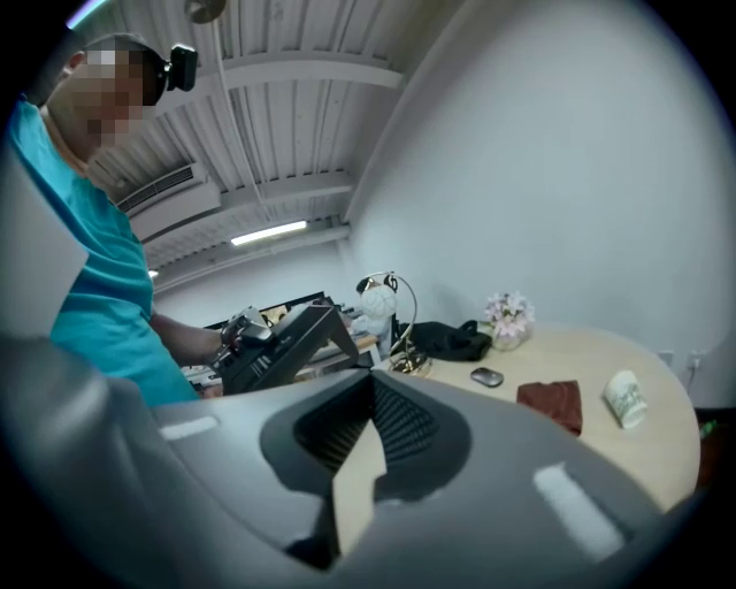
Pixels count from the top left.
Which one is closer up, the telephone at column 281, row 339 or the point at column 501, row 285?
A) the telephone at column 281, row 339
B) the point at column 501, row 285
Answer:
A)
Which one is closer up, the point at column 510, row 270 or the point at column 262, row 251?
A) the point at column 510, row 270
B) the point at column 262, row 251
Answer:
A)
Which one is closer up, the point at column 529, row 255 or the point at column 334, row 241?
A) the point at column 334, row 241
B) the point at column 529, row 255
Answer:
B)
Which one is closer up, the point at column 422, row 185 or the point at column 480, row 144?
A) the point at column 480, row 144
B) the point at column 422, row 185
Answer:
A)
